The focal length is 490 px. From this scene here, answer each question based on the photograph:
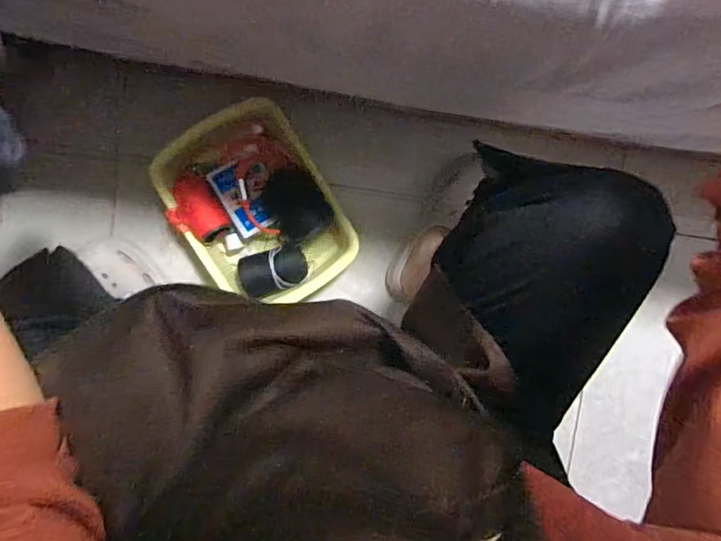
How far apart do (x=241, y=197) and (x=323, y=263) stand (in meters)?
0.165

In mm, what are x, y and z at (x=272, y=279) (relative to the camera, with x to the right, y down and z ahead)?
(-133, 13, 747)

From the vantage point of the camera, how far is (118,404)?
1.318ft

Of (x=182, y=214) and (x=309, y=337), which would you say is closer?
(x=309, y=337)

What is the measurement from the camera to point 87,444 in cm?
36.8

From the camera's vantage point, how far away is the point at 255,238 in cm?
78.8

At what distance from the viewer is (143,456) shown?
0.389 m

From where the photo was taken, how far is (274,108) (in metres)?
0.737

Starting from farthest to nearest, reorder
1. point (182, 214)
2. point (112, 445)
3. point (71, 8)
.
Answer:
point (182, 214) > point (71, 8) > point (112, 445)

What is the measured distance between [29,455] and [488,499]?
0.278 m

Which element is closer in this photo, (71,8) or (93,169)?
(71,8)

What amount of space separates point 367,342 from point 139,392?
0.663 feet

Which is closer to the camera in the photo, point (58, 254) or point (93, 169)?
point (58, 254)

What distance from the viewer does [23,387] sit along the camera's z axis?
338mm

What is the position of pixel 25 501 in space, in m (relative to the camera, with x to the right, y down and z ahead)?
(-0.203, 0.140, 0.298)

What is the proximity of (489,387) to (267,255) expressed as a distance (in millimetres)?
432

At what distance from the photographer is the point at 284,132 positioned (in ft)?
2.456

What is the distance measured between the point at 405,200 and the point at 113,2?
0.459 meters

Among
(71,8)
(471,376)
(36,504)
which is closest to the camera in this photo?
(36,504)

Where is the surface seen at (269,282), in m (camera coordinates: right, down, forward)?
(-0.139, 0.018, 0.747)

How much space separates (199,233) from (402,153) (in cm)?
33.1

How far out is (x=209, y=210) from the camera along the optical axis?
2.390 ft

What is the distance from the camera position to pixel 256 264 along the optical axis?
0.751 meters
